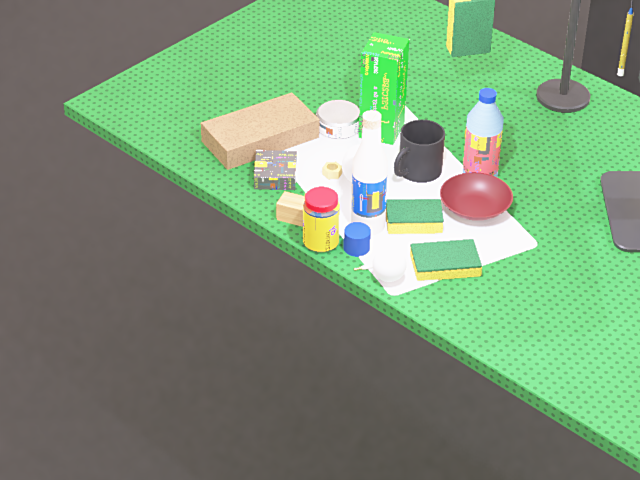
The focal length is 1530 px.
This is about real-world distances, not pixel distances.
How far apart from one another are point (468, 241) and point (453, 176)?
0.574 ft

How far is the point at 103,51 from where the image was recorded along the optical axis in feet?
14.928

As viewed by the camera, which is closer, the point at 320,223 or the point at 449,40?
the point at 320,223

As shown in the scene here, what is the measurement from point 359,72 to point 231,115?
1.064 feet

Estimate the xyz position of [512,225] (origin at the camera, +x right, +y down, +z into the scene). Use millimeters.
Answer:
(335, -25, 2664)

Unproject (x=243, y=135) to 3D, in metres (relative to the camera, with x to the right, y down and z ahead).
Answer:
(-0.139, -0.190, 2.785)

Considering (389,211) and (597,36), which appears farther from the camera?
(597,36)

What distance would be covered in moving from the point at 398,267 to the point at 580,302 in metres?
0.304

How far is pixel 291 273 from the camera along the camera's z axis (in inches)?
149.33

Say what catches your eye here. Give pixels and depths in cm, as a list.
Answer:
- bottle (370,176): 255.5 cm
- sponge (414,216): 263.2 cm

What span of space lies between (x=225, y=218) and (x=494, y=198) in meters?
1.362

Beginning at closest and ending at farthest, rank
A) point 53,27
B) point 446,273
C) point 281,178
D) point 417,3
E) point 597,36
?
point 446,273, point 281,178, point 417,3, point 597,36, point 53,27

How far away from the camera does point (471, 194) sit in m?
2.723

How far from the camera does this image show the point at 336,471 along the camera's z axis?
329.9cm

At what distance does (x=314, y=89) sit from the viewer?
117.22 inches

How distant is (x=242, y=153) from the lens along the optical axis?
2.772m

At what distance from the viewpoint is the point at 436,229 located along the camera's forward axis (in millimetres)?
2636

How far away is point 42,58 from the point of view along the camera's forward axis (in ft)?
14.822
